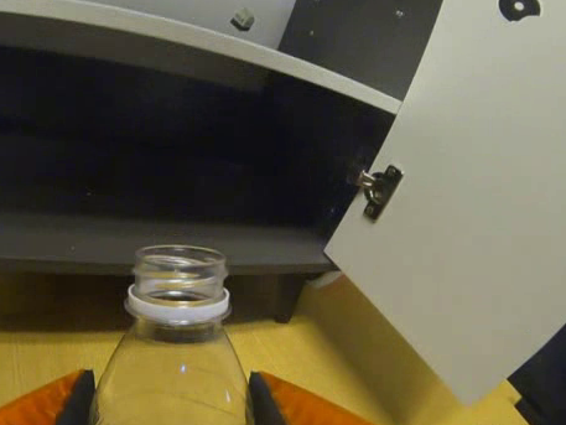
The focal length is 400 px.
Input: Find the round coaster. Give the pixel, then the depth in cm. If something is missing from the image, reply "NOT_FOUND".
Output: NOT_FOUND
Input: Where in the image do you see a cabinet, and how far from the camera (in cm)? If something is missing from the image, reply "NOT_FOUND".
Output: (88,169), 36 cm
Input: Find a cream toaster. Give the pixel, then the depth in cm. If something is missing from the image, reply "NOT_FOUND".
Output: NOT_FOUND
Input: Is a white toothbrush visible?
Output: no
